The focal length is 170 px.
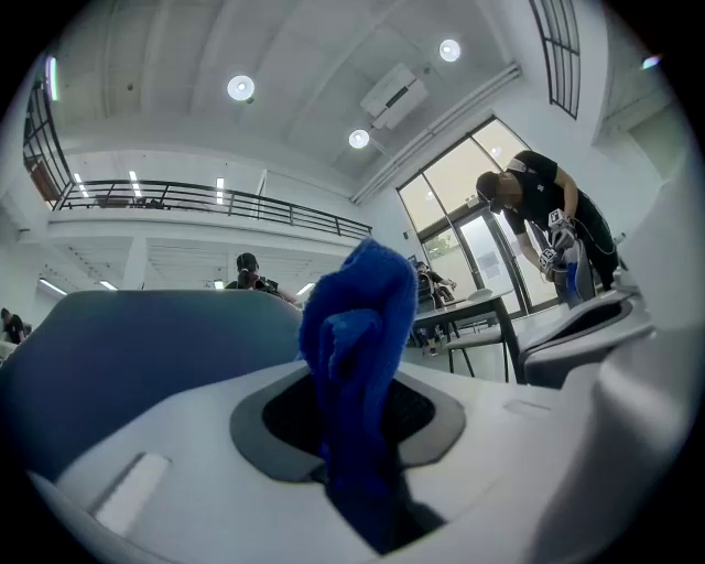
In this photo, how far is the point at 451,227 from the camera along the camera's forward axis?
361.7cm

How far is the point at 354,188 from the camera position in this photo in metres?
5.364

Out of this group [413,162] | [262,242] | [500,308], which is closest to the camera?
[500,308]

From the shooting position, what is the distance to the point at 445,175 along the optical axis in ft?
11.951

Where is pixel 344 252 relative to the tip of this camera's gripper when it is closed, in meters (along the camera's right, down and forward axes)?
(-0.103, -0.693, 3.733)

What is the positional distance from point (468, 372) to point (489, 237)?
10.274ft

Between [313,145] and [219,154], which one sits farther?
[313,145]

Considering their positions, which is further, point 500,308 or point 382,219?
point 382,219

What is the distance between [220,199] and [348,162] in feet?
13.591

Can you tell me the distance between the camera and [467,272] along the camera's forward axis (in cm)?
338.4

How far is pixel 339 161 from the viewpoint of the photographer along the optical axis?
15.866ft

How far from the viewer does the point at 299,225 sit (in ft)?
11.884

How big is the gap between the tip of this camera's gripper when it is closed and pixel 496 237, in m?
4.316

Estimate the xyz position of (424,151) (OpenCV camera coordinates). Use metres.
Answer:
(2.085, -3.518, 3.618)

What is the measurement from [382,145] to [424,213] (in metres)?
2.480

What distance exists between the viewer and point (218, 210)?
245.0 centimetres

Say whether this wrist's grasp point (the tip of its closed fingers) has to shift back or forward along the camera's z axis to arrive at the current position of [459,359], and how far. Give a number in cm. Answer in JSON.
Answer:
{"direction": "forward", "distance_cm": 168.0}

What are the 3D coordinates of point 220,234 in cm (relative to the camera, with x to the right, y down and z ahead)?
(-207.7, -75.1, 226.6)

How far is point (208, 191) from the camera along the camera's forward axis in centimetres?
250.1

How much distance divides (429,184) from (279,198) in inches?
158.81

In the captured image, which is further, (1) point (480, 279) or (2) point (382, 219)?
(2) point (382, 219)

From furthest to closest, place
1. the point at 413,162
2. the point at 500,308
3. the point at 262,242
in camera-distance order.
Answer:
the point at 413,162 → the point at 262,242 → the point at 500,308

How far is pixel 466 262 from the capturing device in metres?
3.402

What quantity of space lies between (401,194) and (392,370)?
5702 millimetres

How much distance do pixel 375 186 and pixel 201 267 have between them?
5323 millimetres

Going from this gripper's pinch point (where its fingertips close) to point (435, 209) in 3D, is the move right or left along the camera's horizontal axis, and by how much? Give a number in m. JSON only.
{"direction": "right", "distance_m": 2.327}

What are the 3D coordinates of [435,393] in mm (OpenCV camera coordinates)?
(45, 59, 70)
